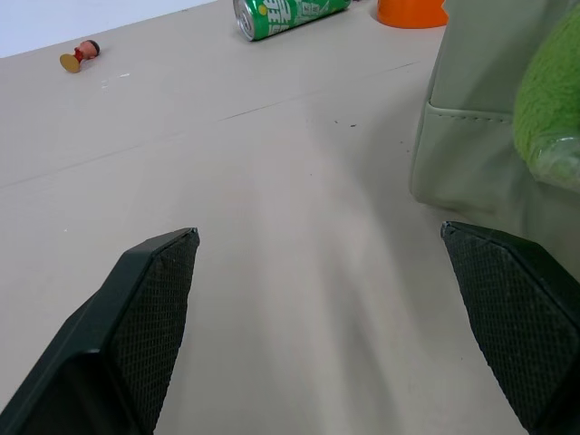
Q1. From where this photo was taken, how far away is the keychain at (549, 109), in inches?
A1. Its depth is about 3.5 in.

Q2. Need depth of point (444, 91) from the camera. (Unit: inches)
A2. 5.6 in.

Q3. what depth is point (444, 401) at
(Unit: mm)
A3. I'd say 127 mm.

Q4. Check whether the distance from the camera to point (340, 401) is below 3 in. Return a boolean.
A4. False

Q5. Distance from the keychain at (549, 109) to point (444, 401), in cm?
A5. About 10.1 cm.

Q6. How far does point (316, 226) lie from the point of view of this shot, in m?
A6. Point (316, 226) sits about 0.202 m away.

